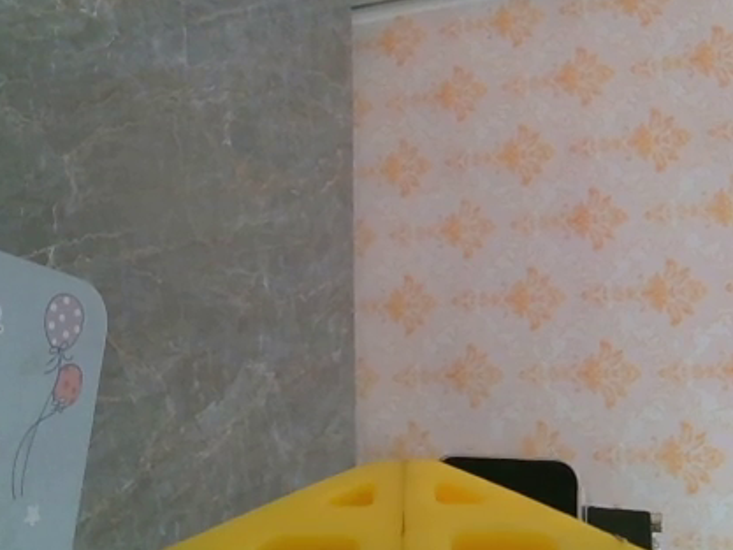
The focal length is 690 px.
Q1. The point at [384, 190] — depth? (Unit: centimetres)
A1. around 71.6 cm

Q2. How far does the point at [456, 85] lie from the point of view of this shot? (Unit: centimetres)
A2. around 70.1 cm

Q3. Which sits in front relative to the camera, the point at [368, 171] or the point at [529, 542]?
A3. the point at [529, 542]

Q4. How far into the scene is the point at [624, 39], counting from the camera? (Unit: centimetres)
A4. around 64.4 cm

Q5. Less than 80 cm from the camera: is that where the point at [64, 39] is? Answer yes or no.
A5. yes

Q6. distance from the point at [529, 542] to the point at [456, 85]? (Unit: centimetres)
A6. around 67.2 cm

